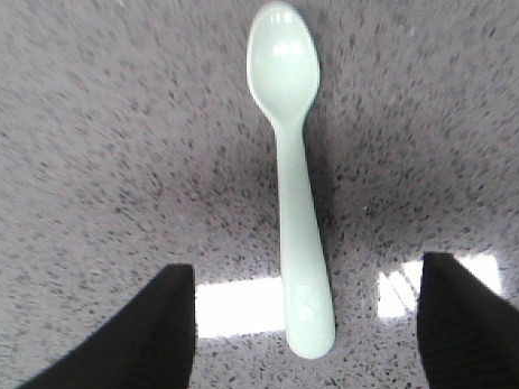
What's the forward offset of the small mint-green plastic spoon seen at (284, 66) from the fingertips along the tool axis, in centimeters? 14.9 centimeters or so.
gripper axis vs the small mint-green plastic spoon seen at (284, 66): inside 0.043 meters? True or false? true
